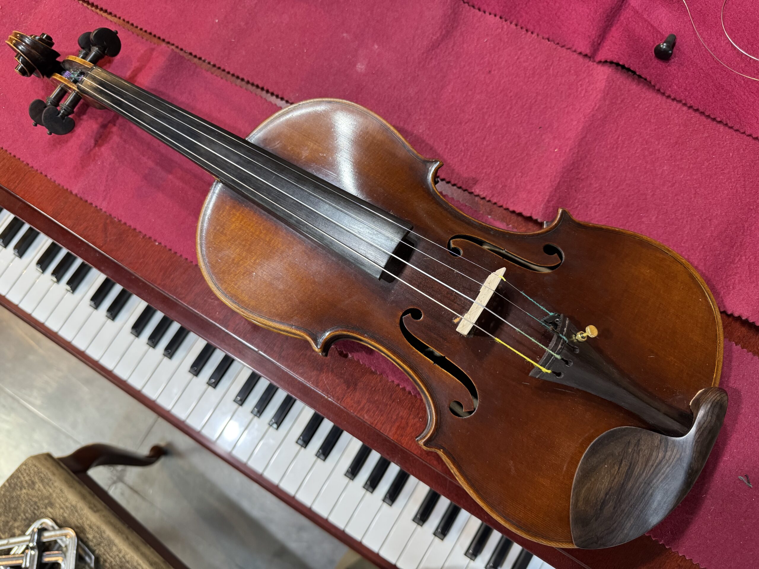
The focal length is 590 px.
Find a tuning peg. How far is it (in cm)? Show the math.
Pixel: (61, 116)
Edge pixels: (48, 133), (77, 94)
Size in pixels = √((77 − 48)² + (133 − 94)²) = 49 px
Real size ≈ 4.0 cm
Distance = focal length × real size ÷ size in pixels = 590 × 4.0 ÷ 49 = 48.2 cm
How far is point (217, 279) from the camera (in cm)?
44.8
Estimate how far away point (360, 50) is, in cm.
52.0
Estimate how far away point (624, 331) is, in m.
0.399
